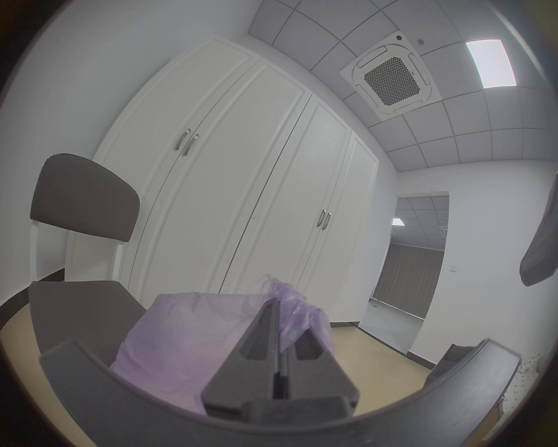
Kindly provide the distance between the surface at column 378, row 191 and the surface at column 165, row 268. Use centimetres.
=> 262 cm
how far away is the surface at column 237, row 108 from the camera in this shot
Use centimetres.
=> 61 cm
How much extra distance from the camera does the surface at column 384, row 154 have compared with the surface at column 226, row 260? Use centimetres.
=> 151 cm
Give the depth of the surface at column 154, row 130 relative to the camera. Use centimetres.
=> 46 cm
Please report how much more distance separates the camera from the surface at column 266, row 156 than from the surface at column 165, row 268. Use centimetres.
=> 16 cm
what depth is the surface at column 378, row 191 at
Use centimetres.
=> 205 cm
I want to know how far the surface at column 384, row 154 is from the surface at column 154, row 130. Use centimetres.
=> 302 cm
